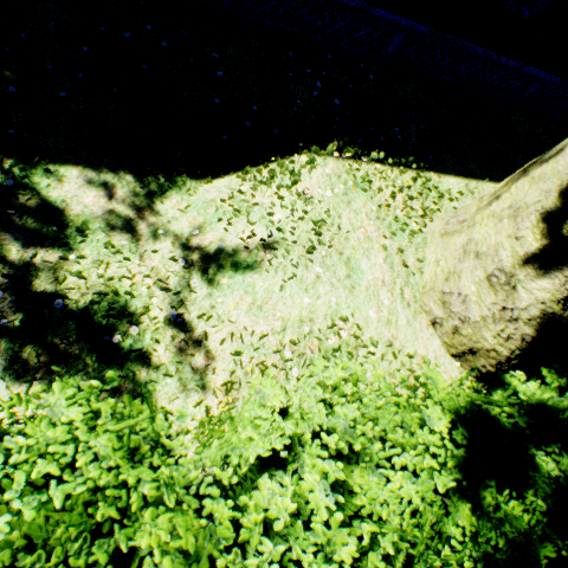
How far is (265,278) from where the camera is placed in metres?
4.24

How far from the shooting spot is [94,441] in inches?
70.1

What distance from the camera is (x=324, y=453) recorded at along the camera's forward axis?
2.13 meters

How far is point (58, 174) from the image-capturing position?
4243 mm

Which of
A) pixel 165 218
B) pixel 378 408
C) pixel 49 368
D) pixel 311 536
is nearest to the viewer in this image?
pixel 311 536

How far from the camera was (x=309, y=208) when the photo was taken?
15.6 ft

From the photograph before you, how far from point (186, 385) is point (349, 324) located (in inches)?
71.3

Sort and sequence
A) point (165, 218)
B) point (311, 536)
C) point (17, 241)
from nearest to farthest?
1. point (311, 536)
2. point (17, 241)
3. point (165, 218)

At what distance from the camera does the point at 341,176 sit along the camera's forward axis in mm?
5355

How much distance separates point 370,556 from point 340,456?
1.69ft

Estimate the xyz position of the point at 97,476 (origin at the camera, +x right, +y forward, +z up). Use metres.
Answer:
(-0.79, 1.71, -0.81)

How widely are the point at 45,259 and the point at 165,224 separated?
4.09 feet

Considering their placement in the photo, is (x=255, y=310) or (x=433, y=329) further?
(x=433, y=329)

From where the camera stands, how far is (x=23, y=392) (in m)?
3.30

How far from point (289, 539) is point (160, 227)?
3421 mm

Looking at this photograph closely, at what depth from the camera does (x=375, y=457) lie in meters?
2.37

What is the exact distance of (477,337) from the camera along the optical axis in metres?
4.25

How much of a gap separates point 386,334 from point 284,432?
8.00ft

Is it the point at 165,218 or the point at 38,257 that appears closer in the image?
the point at 38,257

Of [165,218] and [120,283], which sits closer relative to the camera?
[120,283]

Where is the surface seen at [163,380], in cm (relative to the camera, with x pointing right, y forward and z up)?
(-114, 374, -90)

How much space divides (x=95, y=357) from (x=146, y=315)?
591 millimetres

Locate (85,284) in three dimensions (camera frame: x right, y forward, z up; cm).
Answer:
(-191, 375, 1)
